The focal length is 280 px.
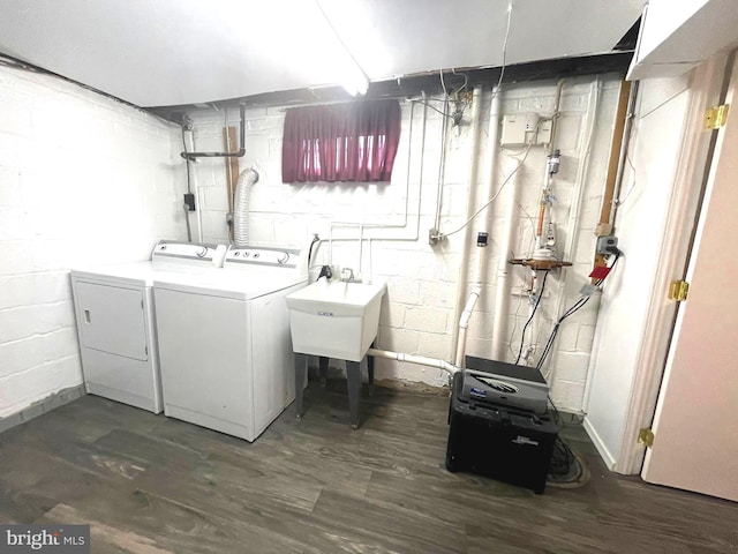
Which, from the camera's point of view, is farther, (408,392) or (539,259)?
(408,392)

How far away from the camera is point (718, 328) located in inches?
48.2

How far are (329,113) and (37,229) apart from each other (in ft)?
6.42

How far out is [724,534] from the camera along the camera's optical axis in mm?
1183

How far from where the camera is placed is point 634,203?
1.54 meters

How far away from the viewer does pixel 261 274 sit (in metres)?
2.02

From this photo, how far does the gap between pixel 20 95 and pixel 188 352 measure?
1731 mm

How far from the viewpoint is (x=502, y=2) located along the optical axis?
1.11 m

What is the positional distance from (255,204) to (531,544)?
2619 millimetres

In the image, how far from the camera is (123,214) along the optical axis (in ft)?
7.07

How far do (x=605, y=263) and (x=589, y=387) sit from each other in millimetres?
814

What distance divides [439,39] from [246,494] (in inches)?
91.9

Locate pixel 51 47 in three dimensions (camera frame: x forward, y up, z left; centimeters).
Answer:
(146, 118, 164)

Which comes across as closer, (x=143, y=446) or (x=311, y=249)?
(x=143, y=446)

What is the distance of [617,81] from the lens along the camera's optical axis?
1.61m

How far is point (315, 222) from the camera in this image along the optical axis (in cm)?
222

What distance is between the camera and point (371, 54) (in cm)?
147

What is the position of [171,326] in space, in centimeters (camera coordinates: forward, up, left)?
(164, -29, 115)

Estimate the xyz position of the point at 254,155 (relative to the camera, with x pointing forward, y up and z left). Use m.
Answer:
(2.29, 0.99, 0.94)

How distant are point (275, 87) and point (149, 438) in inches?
88.9

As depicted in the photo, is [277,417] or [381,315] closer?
[277,417]
